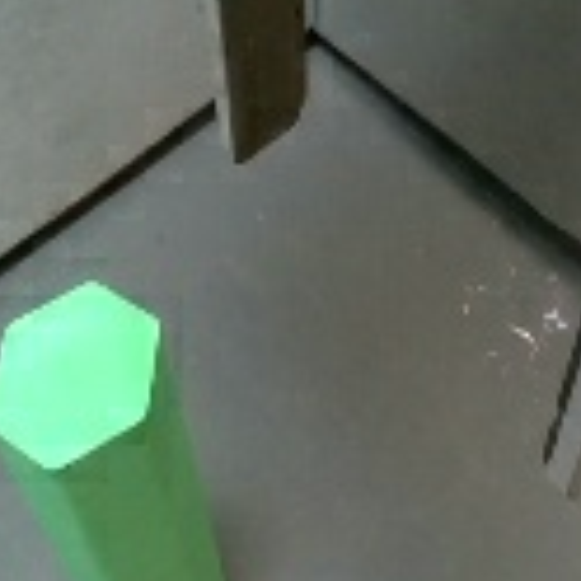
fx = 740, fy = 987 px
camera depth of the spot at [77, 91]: 0.35 m
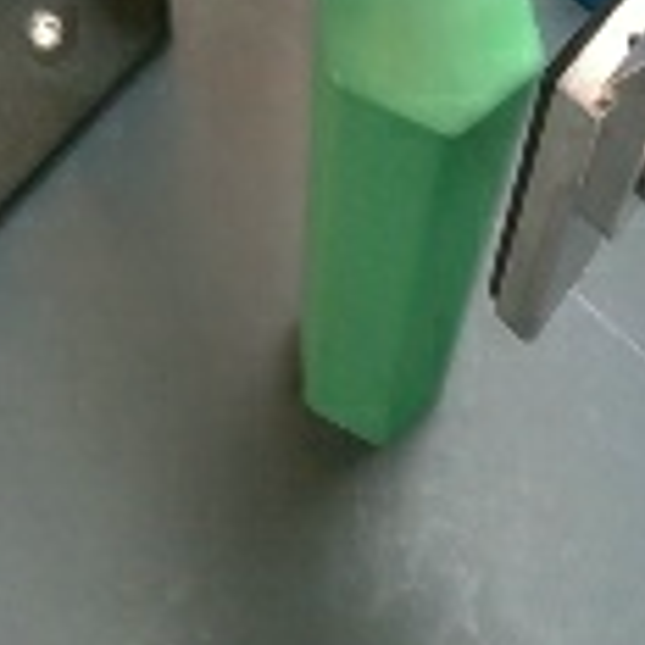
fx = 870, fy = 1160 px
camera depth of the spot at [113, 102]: 0.26 m
